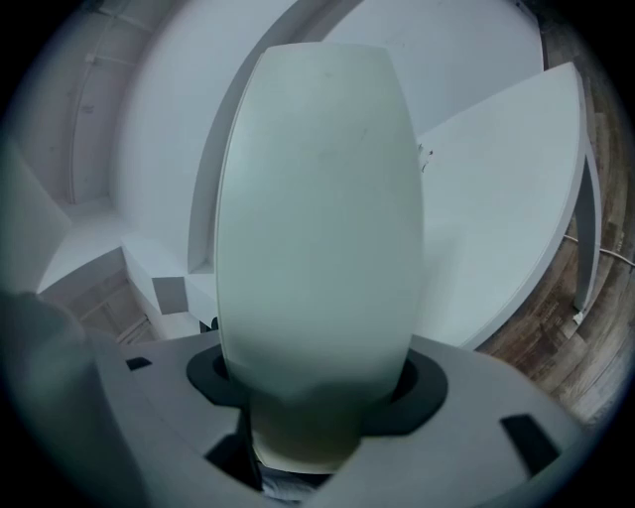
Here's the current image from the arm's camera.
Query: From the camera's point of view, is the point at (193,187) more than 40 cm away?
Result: Yes.
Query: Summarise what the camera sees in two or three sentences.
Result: A wide, round fisheye view shows a large, smooth, pale object with slightly bulging sides in the centre, close to the camera. Grey and black gripper parts are at the bottom, and white surfaces fill much of the background. Part of a floor is visible on the right.
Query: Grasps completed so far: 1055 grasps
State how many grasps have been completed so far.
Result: So far, 1055 grasps have been completed.
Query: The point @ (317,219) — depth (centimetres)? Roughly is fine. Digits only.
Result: 5
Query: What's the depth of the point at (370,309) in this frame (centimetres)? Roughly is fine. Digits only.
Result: 5
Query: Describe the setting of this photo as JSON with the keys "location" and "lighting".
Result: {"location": "indoors", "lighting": "dim"}
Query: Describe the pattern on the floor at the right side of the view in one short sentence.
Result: The floor has a brown and grey wood-grain plank pattern.
